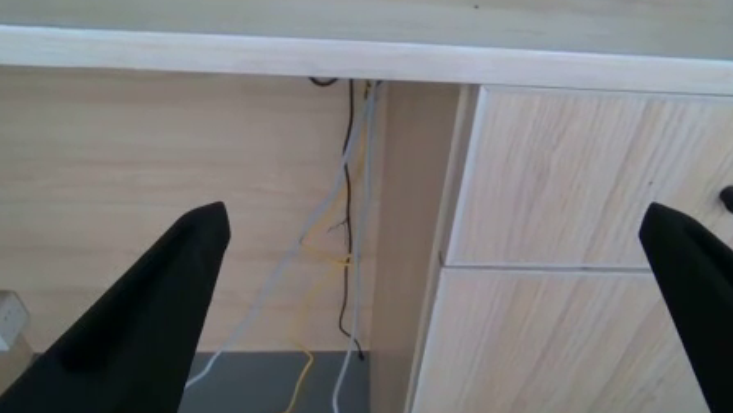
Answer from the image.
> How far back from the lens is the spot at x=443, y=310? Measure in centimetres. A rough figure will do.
35
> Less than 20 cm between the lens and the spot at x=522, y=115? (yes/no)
no
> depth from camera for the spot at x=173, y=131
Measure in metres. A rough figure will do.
0.84
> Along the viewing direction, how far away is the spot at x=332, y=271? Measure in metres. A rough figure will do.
1.04
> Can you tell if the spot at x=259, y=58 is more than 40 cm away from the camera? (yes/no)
no
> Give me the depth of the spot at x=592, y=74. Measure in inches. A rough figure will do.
9
